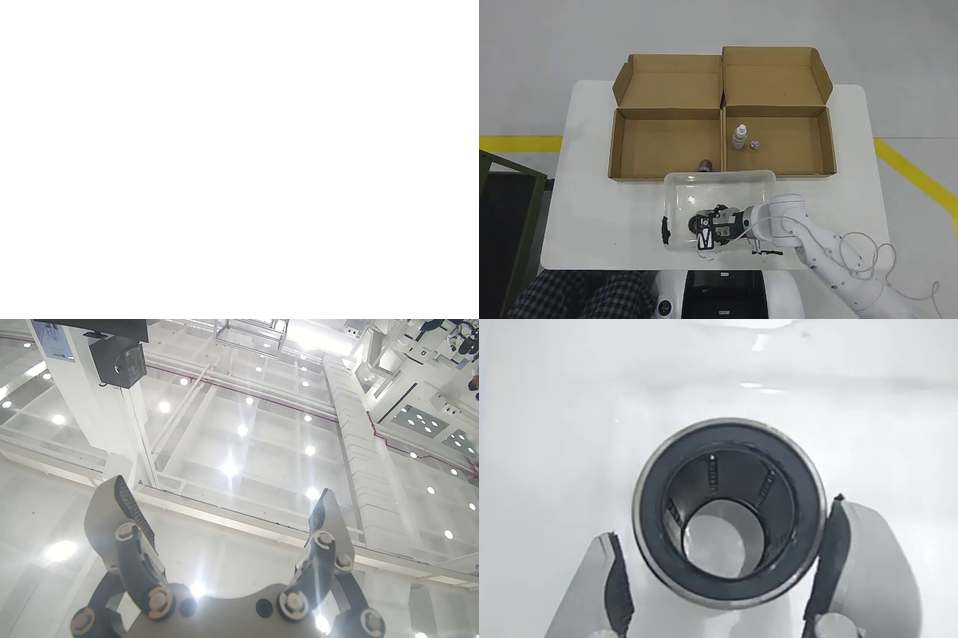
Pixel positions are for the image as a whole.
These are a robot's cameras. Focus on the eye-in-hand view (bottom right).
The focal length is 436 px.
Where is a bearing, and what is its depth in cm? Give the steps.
Location: (794, 502)
Opposite edges: (631, 514), (825, 514)
Span in the image = 825 - 631 = 194 px
True span ~ 4.9 cm
Distance = focal length * true span / span in the image = 436 * 4.9 / 194 = 11.0 cm
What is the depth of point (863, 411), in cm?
18.8
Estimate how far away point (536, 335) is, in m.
0.13
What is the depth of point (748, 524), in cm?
18.0
